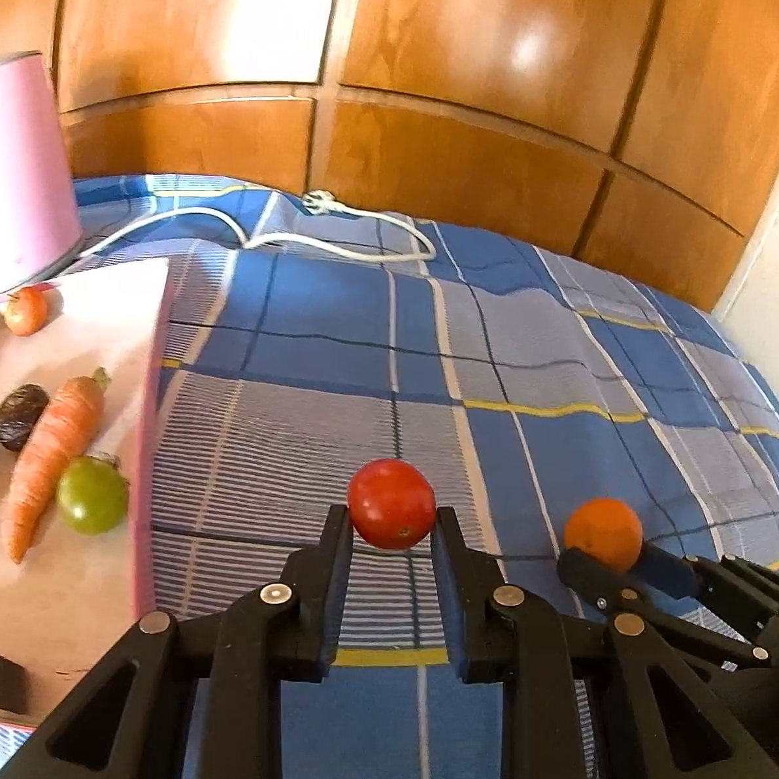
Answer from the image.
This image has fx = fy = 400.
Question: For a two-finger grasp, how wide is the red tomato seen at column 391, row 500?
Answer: I'd estimate 2.5 cm.

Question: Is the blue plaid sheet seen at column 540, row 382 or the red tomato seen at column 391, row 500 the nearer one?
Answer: Looks like the red tomato.

